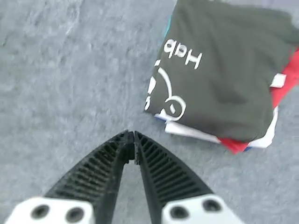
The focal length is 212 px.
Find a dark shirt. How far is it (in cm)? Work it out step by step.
Location: (233, 61)
Endpoints: (159, 52), (288, 90)
Apparent size = sqrt((288 - 159)**2 + (90 - 52)**2) = 134 px
True size ~ 16.6 cm
Depth = focal length * true size / apparent size = 212 * 16.6 / 134 = 26.3 cm
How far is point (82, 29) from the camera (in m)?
0.281
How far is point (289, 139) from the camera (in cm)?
36.6
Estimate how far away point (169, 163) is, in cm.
10.4
